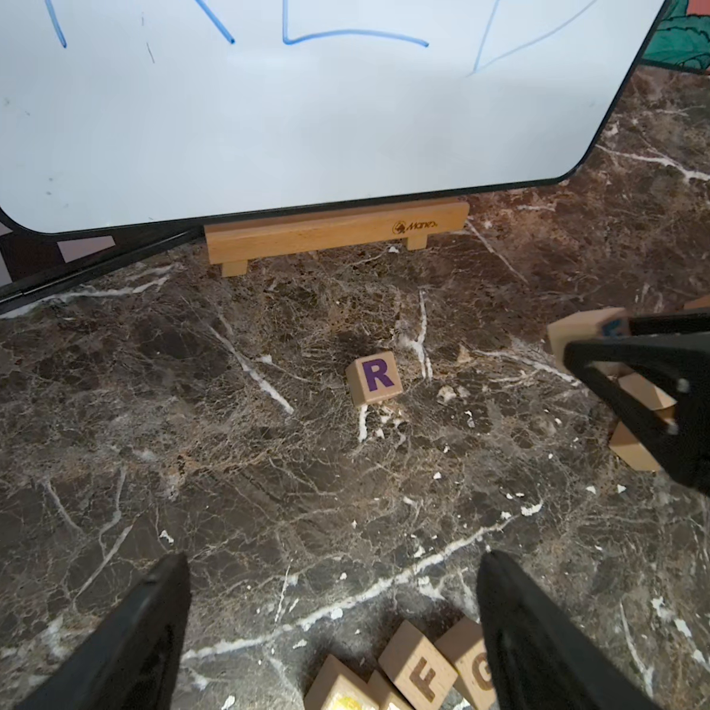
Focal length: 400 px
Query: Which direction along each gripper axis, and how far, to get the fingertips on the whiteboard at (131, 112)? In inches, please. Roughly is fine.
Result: left 4 in; up 4 in; forward 7 in
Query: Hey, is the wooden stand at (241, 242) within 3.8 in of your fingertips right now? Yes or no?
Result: no
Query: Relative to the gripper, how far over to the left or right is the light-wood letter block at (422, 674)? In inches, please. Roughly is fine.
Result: right 2 in
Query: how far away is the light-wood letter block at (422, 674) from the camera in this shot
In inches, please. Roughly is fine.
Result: ~9 in
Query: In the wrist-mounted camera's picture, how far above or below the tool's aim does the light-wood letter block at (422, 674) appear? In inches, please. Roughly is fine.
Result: down 7 in
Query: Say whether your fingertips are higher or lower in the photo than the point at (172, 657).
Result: higher
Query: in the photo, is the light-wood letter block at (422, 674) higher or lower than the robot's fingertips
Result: lower
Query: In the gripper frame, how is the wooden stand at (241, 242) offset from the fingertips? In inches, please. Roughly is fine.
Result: left 2 in; up 1 in; forward 8 in
